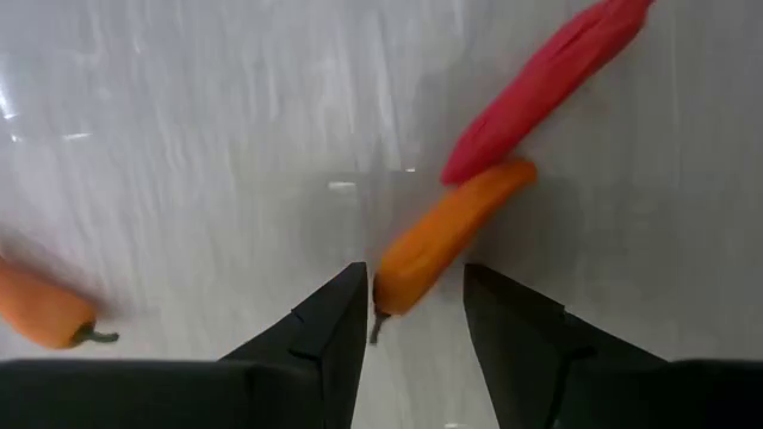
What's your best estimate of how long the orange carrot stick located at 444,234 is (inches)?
~2.0 in
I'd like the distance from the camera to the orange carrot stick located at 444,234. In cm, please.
~9.3 cm
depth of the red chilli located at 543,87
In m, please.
~0.083 m
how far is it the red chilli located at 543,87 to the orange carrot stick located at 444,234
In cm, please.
~3.9 cm
